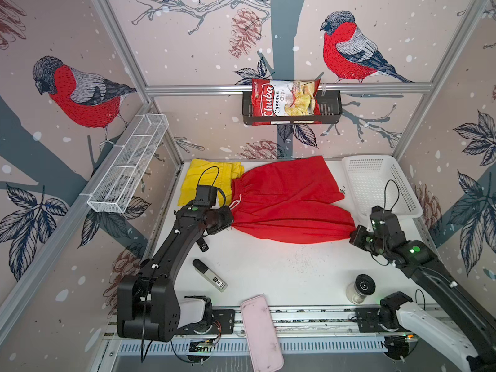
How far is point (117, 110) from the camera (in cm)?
83.1
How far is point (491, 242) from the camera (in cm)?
71.5
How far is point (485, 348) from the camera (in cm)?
40.9
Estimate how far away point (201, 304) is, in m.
0.63
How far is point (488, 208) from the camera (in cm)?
72.2
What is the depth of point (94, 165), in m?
0.72
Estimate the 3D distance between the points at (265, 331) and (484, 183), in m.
0.85
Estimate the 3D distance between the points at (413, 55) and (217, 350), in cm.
126.9
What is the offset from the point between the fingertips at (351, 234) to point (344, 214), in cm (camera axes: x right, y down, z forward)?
1.6, -4.9, 12.7
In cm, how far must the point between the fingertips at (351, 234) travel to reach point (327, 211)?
14.5
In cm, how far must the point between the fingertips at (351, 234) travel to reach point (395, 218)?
23.8
